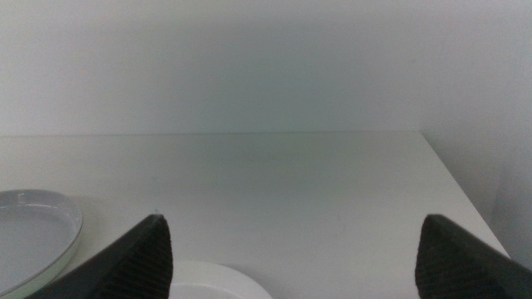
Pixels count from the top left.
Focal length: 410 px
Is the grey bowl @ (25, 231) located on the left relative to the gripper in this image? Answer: Yes
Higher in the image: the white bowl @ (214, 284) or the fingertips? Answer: The fingertips
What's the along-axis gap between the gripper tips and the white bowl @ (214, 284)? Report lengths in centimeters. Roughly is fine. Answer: Approx. 19 centimeters
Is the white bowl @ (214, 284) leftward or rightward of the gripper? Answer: Left
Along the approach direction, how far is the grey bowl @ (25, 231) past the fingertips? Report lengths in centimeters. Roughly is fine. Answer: Approx. 27 centimeters
